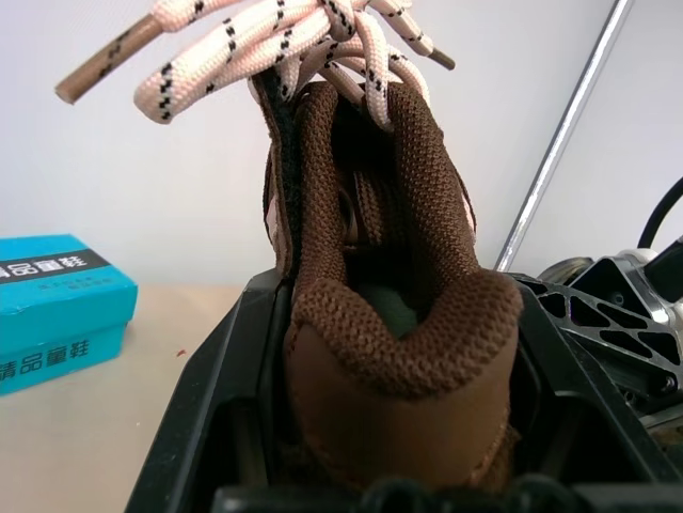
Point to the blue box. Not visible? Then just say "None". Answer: (x=59, y=305)
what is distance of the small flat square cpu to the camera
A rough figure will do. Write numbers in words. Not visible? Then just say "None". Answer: None
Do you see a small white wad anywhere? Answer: No.
